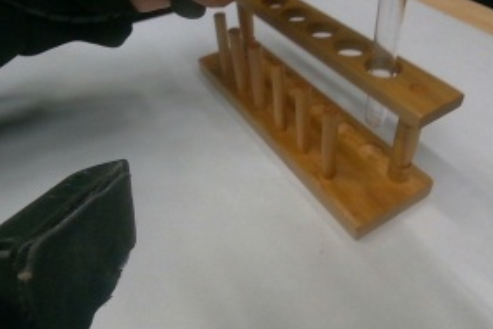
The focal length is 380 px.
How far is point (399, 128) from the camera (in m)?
0.226
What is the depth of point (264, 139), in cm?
30.7
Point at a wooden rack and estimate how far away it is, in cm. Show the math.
Location: (361, 175)
Opposite edges: (287, 163), (361, 36)
Size in the image = sqrt((361 - 287)^2 + (163 - 36)^2) = 147 px
Physical size: about 10.1 cm
Depth = focal length * physical size / size in the image = 380 * 10.1 / 147 = 26.1 cm
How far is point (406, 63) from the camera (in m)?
0.230
